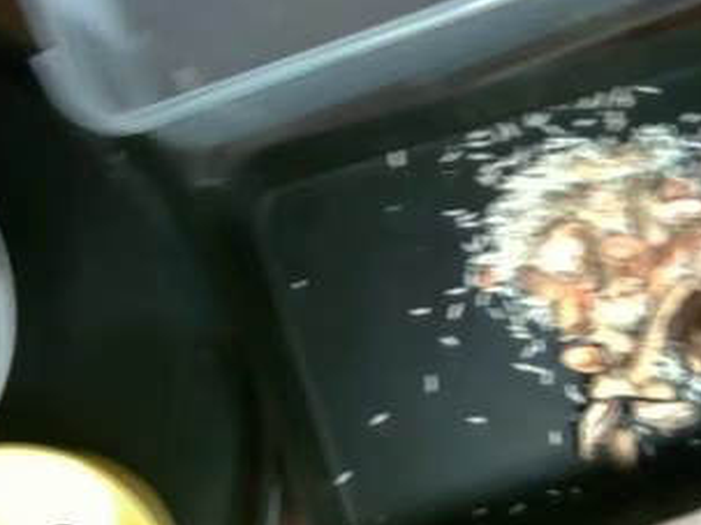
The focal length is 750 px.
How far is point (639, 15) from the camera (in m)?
0.329
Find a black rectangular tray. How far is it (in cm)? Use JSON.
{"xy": [445, 498], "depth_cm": 33.0}
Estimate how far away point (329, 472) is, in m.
0.324
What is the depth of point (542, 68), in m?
0.322
